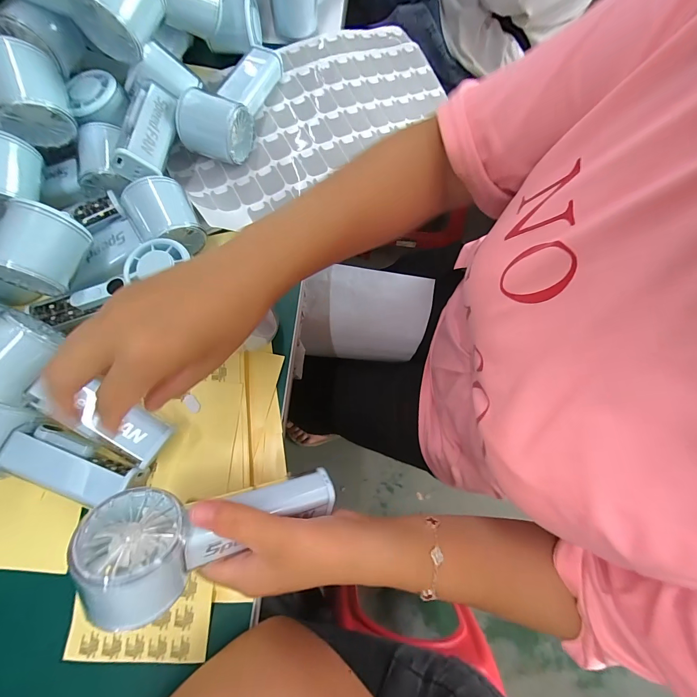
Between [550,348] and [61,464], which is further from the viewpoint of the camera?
[61,464]

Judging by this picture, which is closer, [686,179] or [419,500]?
[686,179]

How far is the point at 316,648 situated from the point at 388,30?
0.69m

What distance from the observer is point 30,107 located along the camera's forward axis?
28.0 centimetres

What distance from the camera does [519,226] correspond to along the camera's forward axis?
226 millimetres

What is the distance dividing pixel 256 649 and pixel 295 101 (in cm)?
53.2

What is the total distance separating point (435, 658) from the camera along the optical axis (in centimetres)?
44.5

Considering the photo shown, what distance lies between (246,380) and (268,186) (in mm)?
216

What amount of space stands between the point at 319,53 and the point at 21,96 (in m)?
0.32

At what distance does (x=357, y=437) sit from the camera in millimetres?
554

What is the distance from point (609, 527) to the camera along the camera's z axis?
185mm

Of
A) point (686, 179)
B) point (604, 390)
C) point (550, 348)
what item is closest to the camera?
point (686, 179)

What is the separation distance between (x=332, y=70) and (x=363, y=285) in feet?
0.87

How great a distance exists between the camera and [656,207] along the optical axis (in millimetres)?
163

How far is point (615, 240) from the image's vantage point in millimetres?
177

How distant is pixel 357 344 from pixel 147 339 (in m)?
0.36

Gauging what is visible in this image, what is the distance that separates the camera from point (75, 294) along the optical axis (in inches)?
11.64

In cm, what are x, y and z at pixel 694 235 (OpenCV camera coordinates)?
(15.9, -5.2, 15.6)

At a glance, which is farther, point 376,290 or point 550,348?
point 376,290

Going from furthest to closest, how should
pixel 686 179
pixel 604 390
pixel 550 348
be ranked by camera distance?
1. pixel 550 348
2. pixel 604 390
3. pixel 686 179

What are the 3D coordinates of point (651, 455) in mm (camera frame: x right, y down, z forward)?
(154, 54, 173)

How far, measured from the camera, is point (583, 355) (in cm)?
19.6

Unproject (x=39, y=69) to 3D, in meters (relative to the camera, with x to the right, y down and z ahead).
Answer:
(-0.269, -0.243, 0.295)
